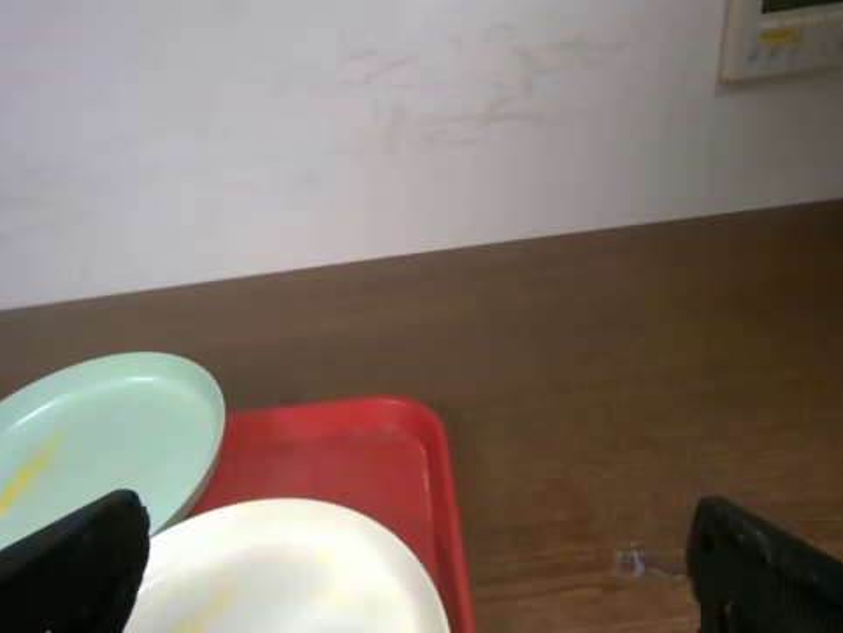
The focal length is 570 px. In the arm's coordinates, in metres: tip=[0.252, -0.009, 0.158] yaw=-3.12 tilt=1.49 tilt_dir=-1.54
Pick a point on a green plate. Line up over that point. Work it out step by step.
Green plate: at (53, 461)
Where the gripper would land: below the picture
Error right in the picture ≈ -0.260 m
Error up in the picture ≈ 0.207 m
Picture right, in the arm's axes = (cos(yaw), sin(yaw)) = (cos(-3.12), sin(-3.12)) = (-1.000, -0.022)
Picture up, in the arm's axes = (-sin(yaw), cos(yaw)) = (0.022, -1.000)
Move = error right × picture right + error up × picture up = -0.260 × (-1.000, -0.022) + 0.207 × (0.022, -1.000) = (0.265, -0.201) m
Goal = tip + move = (0.252, -0.009) + (0.265, -0.201) = (0.517, -0.210) m
Length of the move = √(0.265² + (-0.201)²) = 0.333 m
Lined up already (within 0.02 m)? 0.333 ≥ 0.02, so no
